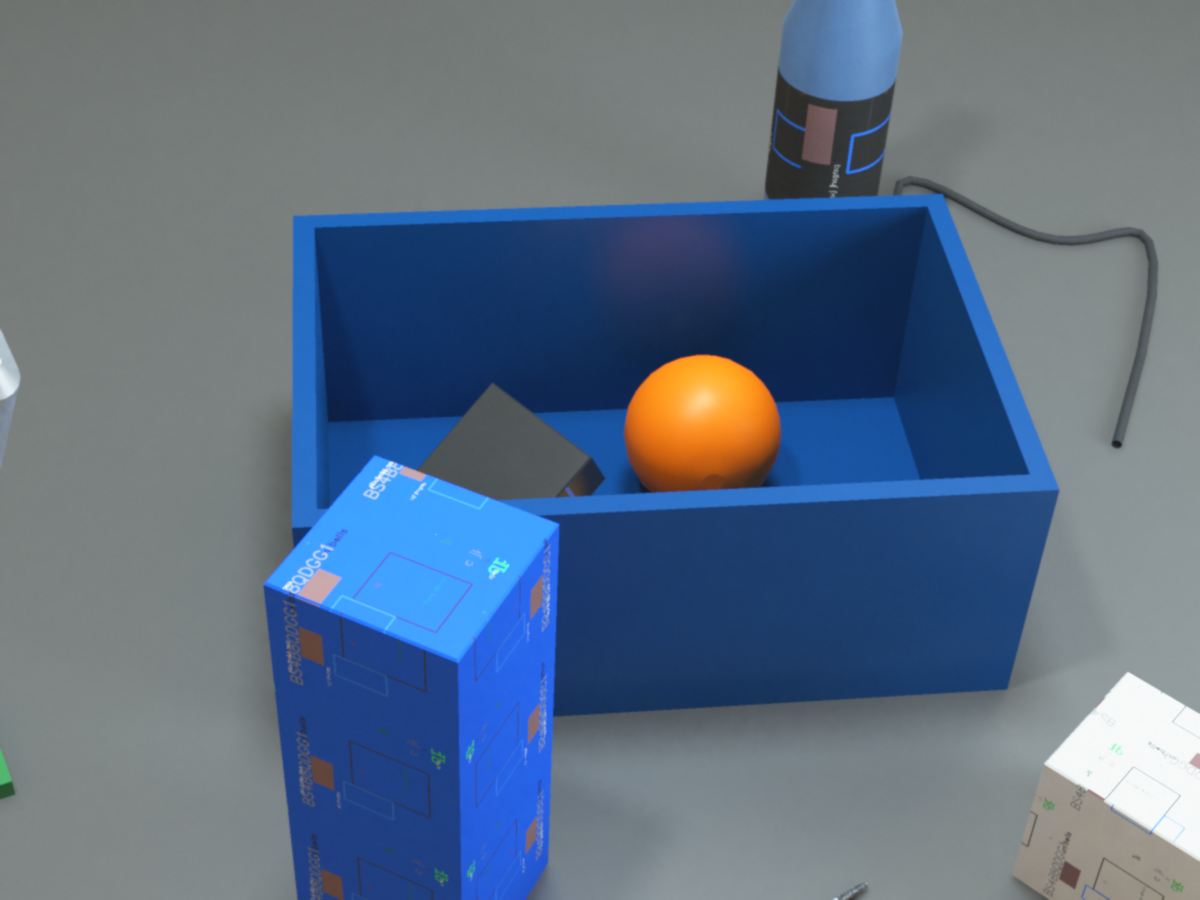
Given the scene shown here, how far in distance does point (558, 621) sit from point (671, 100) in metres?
0.487

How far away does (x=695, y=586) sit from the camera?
0.818 metres

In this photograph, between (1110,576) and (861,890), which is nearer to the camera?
(861,890)

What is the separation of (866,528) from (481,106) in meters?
0.495

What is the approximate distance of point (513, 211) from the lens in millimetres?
926

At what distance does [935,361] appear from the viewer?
93.9cm

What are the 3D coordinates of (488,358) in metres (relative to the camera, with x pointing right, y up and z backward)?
(-0.053, 0.044, -0.974)

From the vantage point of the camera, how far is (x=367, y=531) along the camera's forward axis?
67.2cm

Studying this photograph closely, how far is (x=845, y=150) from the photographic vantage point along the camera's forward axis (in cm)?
103.3

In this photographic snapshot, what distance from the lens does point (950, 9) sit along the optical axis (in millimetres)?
1308

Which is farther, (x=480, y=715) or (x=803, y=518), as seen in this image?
(x=803, y=518)

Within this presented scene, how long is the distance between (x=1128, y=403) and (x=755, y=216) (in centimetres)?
22.8

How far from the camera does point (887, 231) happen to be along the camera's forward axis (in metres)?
0.948

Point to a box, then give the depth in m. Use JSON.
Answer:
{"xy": [416, 692], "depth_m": 0.652}

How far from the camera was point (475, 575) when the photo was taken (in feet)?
2.163

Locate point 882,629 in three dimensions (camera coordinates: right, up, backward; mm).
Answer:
(118, -75, -848)

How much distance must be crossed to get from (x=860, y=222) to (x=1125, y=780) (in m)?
0.303

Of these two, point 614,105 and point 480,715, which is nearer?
point 480,715
